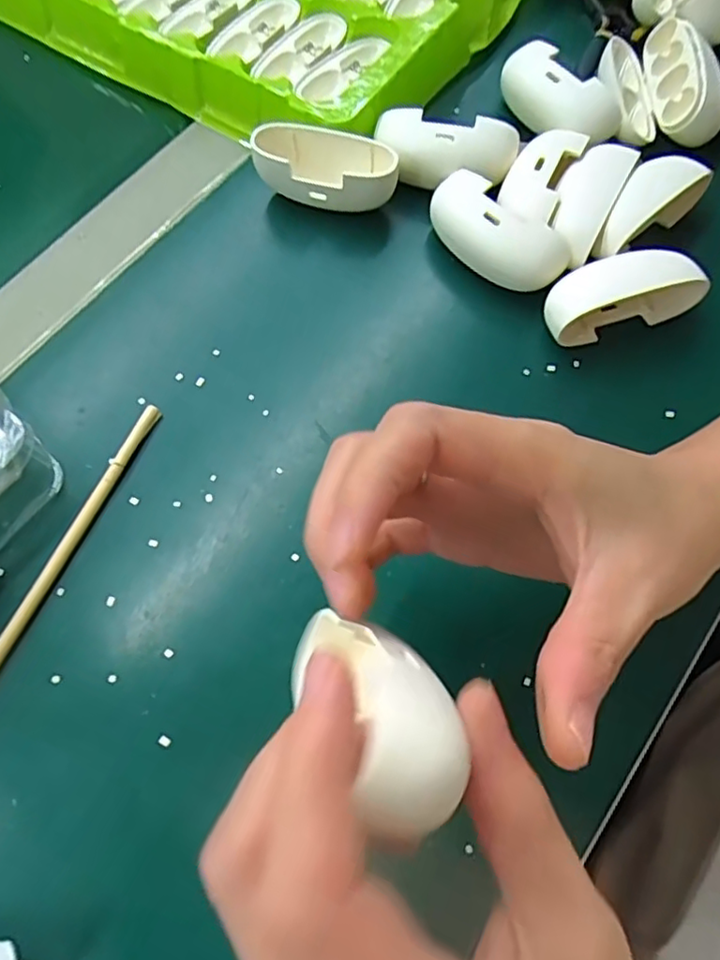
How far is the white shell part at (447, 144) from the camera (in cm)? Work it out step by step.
Edges: (373, 135), (518, 152)
Physical size ≈ 7.0 cm
Size in pixels = √((518 − 373)² + (152 − 135)²) = 146 px
Focal length ≈ 610 px
Distance from the camera = focal length × physical size / size in pixels = 610 × 7.0 / 146 = 29.2 cm
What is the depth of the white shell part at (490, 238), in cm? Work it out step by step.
Edges: (434, 190), (555, 280)
Physical size ≈ 6.9 cm
Size in pixels = √((555 − 434)² + (280 − 190)²) = 151 px
Distance from the camera = focal length × physical size / size in pixels = 610 × 6.9 / 151 = 27.9 cm
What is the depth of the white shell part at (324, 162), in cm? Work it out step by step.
Edges: (249, 150), (398, 180)
Physical size ≈ 7.3 cm
Size in pixels = √((398 − 249)² + (180 − 150)²) = 152 px
Distance from the camera = focal length × physical size / size in pixels = 610 × 7.3 / 152 = 29.3 cm
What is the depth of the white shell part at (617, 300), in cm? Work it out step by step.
Edges: (543, 318), (704, 272)
Physical size ≈ 7.4 cm
Size in pixels = √((704 − 543)² + (318 − 272)²) = 167 px
Distance from the camera = focal length × physical size / size in pixels = 610 × 7.4 / 167 = 27.0 cm
